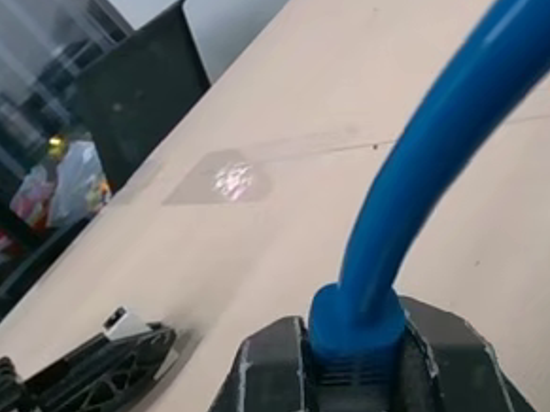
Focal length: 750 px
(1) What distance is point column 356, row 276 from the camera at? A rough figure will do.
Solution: Around 8 cm
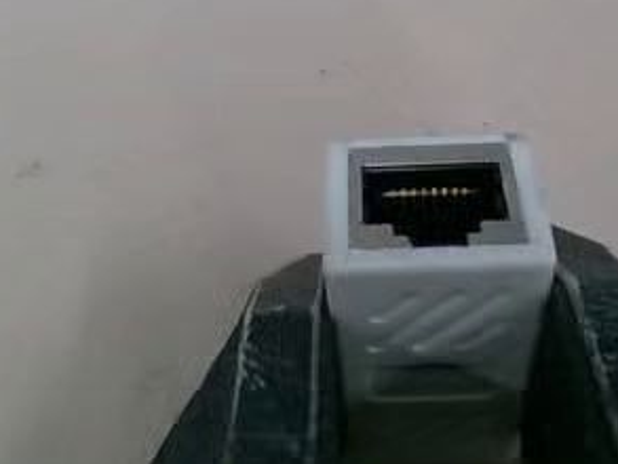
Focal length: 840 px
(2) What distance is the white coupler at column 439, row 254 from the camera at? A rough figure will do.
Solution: Around 7 cm
